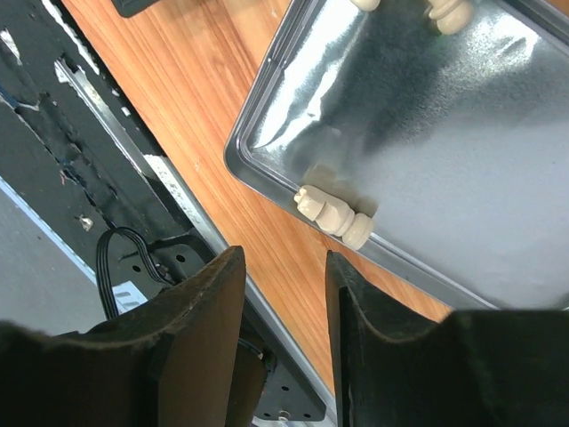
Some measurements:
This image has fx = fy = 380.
The left/right displacement of the shiny metal tray near (489,133) relative to the tool tip is 8 centimeters right.
Measured along the approach axis, the fingertips are short of the shiny metal tray near (489,133) by 4 centimeters.
